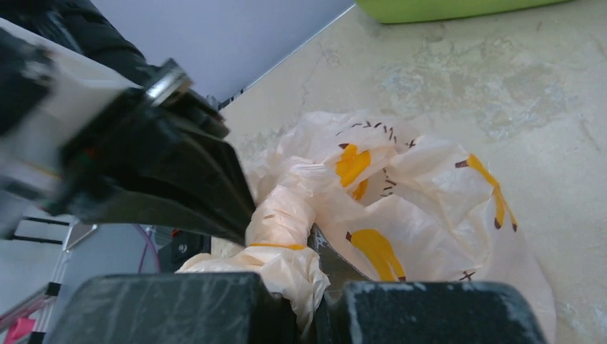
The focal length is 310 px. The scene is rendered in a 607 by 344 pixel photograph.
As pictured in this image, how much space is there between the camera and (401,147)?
205mm

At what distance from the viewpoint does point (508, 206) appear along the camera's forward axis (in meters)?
0.275

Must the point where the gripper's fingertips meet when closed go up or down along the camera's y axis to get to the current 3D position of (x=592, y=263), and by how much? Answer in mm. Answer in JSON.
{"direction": "down", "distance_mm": 38}

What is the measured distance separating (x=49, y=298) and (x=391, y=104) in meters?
0.867

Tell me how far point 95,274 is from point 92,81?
0.712 metres

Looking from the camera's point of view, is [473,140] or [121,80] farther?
[473,140]

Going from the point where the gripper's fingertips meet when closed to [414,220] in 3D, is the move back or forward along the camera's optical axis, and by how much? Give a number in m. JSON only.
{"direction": "forward", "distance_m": 0.028}

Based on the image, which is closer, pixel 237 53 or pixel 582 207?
pixel 582 207

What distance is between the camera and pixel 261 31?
0.634 m

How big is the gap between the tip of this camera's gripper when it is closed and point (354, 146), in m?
0.067

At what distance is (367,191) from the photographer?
7.71 inches

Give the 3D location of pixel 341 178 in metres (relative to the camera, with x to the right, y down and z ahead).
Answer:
(0.018, 0.001, 0.175)

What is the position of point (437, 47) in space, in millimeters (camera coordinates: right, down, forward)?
(168, -168, 404)

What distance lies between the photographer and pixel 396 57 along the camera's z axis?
1.441 ft

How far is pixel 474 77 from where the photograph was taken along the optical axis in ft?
1.154

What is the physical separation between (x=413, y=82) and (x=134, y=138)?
362mm

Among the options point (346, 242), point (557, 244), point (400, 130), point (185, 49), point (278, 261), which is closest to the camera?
point (278, 261)

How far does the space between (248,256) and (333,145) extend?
106 millimetres

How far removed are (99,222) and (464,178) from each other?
0.622 feet

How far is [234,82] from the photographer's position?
2.340ft

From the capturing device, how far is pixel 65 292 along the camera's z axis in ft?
2.321

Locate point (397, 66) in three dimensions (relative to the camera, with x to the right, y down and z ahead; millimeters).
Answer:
(123, -152, 430)

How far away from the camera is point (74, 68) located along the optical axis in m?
0.105

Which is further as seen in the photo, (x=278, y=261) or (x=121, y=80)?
(x=121, y=80)

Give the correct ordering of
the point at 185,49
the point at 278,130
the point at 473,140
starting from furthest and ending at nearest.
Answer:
the point at 185,49
the point at 278,130
the point at 473,140

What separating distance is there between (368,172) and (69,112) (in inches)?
5.68

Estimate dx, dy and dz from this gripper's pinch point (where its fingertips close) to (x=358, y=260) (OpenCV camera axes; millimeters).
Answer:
(26, 16, 6)
